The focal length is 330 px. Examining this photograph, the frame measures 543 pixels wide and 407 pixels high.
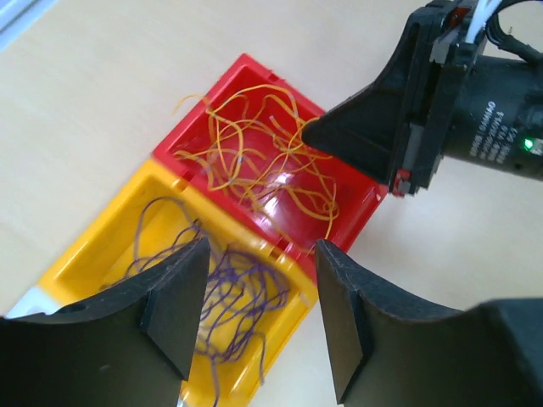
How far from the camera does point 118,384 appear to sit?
0.224 feet

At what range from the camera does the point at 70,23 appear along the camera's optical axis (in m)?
0.35

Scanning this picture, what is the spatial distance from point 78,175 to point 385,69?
29.1 cm

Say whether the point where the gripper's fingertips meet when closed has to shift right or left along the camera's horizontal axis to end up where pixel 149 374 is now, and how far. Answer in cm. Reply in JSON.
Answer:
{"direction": "left", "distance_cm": 2.5}

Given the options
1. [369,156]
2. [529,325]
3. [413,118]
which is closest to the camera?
[529,325]

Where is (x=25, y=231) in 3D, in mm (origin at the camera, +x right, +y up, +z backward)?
(-231, -22, -306)

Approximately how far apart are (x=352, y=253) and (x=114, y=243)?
0.22m

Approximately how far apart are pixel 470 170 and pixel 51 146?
44.4cm

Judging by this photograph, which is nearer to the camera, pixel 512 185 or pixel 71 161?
pixel 71 161

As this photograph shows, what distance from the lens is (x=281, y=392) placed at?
0.30 metres

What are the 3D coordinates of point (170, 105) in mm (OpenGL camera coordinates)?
(-108, 108, -346)

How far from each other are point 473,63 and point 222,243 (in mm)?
216

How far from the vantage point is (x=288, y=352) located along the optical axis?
310mm

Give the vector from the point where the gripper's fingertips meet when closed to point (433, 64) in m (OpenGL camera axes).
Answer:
(0.084, 0.087, -0.012)

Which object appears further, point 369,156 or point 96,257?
point 96,257

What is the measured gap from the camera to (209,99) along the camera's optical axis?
26.8 centimetres

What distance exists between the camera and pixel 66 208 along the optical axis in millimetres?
314

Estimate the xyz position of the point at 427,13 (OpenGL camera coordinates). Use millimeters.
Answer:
(73, 93, -156)

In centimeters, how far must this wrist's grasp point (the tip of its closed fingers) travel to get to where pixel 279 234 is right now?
10.6

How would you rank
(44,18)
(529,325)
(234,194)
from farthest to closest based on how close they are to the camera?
(44,18) > (234,194) > (529,325)

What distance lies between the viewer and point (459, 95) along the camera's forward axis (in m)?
0.16

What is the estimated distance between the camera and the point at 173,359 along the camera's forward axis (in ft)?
0.33

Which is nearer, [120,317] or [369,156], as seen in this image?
[120,317]

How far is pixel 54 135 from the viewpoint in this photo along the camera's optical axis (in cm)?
32.7

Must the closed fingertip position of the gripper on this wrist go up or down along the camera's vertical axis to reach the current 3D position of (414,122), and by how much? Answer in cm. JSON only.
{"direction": "up", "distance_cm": 6.4}

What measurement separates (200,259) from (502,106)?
0.16 meters

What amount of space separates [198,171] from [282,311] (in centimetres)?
13.5
